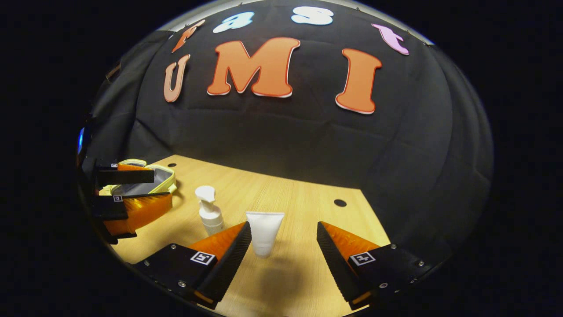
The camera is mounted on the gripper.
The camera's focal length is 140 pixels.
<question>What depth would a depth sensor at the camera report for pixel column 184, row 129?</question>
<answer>About 0.586 m.</answer>
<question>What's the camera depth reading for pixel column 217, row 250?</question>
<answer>Roughly 0.080 m from the viewpoint.</answer>
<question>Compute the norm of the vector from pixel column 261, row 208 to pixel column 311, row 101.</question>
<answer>Roughly 0.443 m.</answer>
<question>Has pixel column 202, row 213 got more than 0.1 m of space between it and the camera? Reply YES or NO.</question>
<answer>YES</answer>
